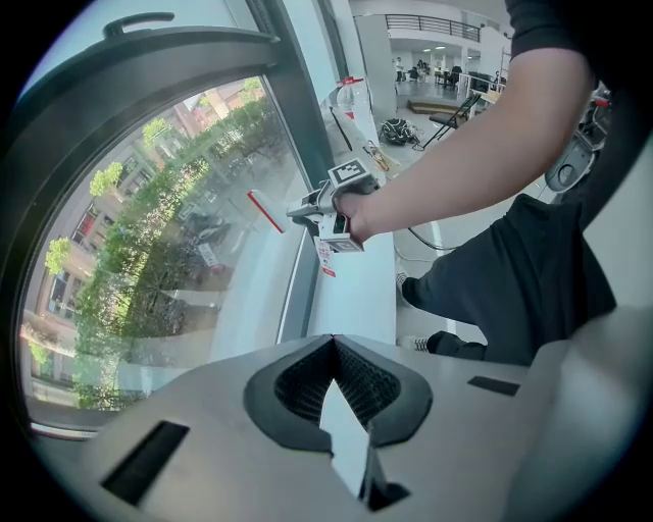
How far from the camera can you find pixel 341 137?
1.860 feet

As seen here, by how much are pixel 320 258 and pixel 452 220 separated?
1.242 m

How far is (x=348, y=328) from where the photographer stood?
0.473m

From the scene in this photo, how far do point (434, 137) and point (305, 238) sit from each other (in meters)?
2.074

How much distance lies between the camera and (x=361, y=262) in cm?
57.6

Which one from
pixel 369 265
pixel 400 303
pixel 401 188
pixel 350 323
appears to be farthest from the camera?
pixel 400 303

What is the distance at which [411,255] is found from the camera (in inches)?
38.05

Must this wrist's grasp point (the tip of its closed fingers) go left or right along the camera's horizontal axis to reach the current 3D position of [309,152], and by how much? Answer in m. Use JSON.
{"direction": "left", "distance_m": 0.090}

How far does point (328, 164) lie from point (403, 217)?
0.554 meters

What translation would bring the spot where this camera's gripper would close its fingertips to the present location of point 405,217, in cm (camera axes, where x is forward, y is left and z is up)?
(9.1, -9.9, 11.5)

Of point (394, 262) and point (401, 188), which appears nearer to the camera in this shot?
point (401, 188)

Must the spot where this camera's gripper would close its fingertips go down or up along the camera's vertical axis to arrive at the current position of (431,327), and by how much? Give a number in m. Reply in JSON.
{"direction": "down", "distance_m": 0.334}

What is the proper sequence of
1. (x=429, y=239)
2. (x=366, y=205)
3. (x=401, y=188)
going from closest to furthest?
(x=401, y=188), (x=366, y=205), (x=429, y=239)

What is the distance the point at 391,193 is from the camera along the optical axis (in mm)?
198

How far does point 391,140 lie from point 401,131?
189 millimetres

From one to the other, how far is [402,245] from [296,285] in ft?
2.640

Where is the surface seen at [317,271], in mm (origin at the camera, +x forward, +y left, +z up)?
(595, 47, -42)

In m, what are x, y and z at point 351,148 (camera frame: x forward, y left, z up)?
(0.609, -0.099, 0.516)

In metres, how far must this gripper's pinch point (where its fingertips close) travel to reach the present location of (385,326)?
0.406

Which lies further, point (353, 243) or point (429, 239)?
point (429, 239)

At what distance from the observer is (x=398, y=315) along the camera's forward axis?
83.0 cm

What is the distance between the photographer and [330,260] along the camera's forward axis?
1.056 ft

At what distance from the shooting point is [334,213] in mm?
252

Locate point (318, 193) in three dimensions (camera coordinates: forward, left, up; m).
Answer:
(0.269, 0.020, 0.125)

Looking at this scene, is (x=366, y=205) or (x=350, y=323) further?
(x=350, y=323)

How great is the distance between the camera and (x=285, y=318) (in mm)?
518

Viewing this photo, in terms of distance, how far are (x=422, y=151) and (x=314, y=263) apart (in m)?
2.043
